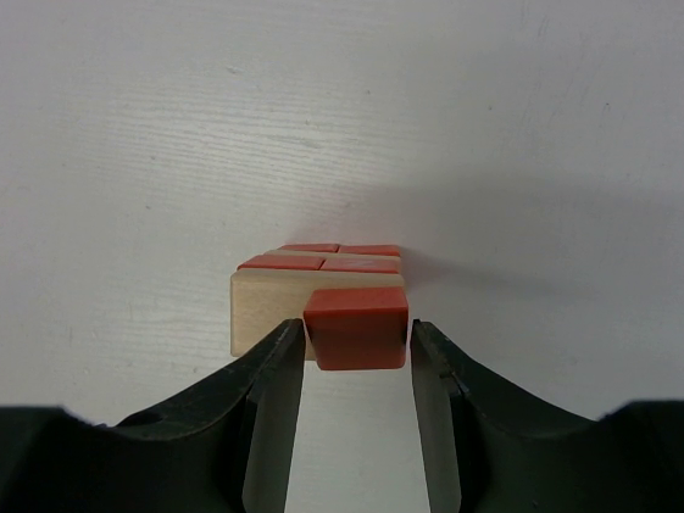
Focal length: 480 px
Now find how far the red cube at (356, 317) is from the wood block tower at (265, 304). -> 3.8 centimetres
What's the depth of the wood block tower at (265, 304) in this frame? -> 16.1 centimetres
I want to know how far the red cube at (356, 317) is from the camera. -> 13.8 centimetres
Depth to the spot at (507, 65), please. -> 22.7 centimetres
